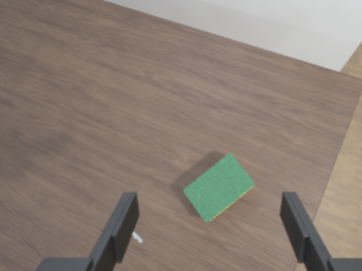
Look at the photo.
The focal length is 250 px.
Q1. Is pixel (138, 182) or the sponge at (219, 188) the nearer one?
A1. The sponge at (219, 188).

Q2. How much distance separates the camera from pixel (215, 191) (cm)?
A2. Roughly 38.7 cm.

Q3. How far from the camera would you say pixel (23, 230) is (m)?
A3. Roughly 0.506 m.

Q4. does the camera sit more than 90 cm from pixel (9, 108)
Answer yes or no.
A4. No.

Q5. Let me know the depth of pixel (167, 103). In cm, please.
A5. Roughly 49.0 cm.

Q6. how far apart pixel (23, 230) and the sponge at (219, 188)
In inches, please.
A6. Roughly 15.1 in.

